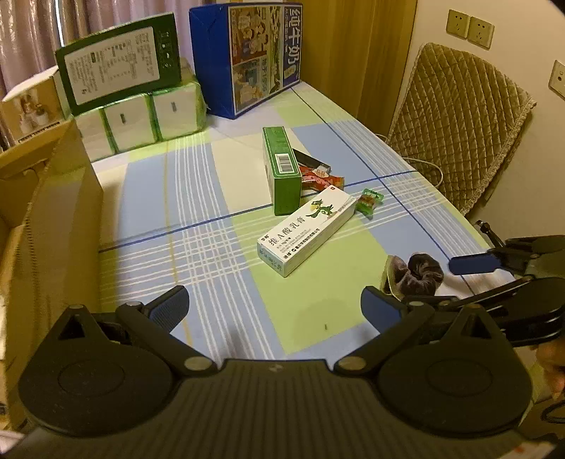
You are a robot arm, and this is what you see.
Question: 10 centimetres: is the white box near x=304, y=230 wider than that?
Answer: Nope

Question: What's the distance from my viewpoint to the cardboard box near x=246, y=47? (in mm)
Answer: 399

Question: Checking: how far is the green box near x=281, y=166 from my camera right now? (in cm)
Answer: 28.6

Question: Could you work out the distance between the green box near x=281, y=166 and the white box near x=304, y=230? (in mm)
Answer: 76

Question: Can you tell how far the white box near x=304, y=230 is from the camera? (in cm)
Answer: 26.5

